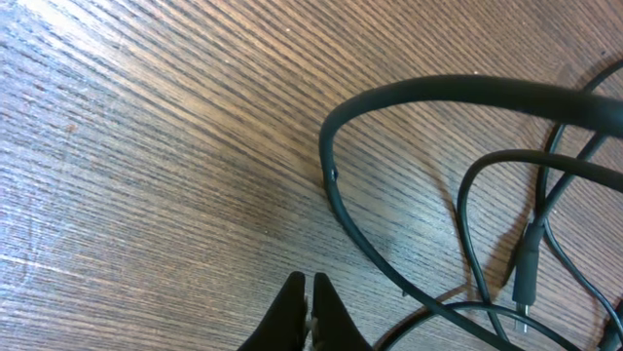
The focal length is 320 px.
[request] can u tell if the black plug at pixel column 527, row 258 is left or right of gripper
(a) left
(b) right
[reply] b
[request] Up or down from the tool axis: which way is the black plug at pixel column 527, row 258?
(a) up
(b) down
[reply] b
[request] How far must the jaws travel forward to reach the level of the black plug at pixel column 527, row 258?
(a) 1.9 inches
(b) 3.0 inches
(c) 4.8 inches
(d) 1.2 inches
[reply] a
